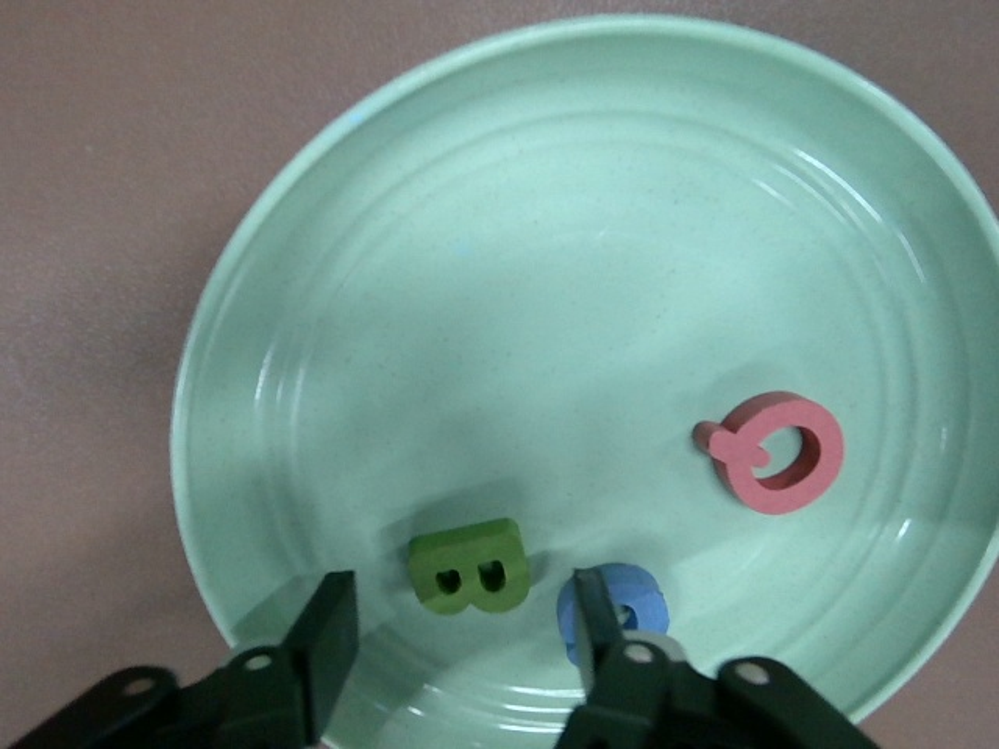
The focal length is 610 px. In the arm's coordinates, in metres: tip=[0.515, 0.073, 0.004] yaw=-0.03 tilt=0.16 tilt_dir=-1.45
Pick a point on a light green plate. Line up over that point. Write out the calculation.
Light green plate: at (590, 233)
Going straight down, the gripper lands at: (463, 596)
Gap right in the picture ≈ 0.032 m
Gap up in the picture ≈ 0.095 m
Picture right, in the arm's axes = (cos(yaw), sin(yaw)) = (cos(-0.03), sin(-0.03)) = (1.000, -0.030)
Picture up, in the arm's axes = (-sin(yaw), cos(yaw)) = (0.030, 1.000)
Move = gap right × picture right + gap up × picture up = 0.032 × (1.000, -0.030) + 0.095 × (0.030, 1.000) = (0.035, 0.094) m
Goal = tip + move = (0.515, 0.073) + (0.035, 0.094) = (0.550, 0.167) m
Distance to move = √(0.035² + 0.094²) = 0.100 m
Lined up already (within 0.02 m)? 0.100 ≥ 0.02, so no
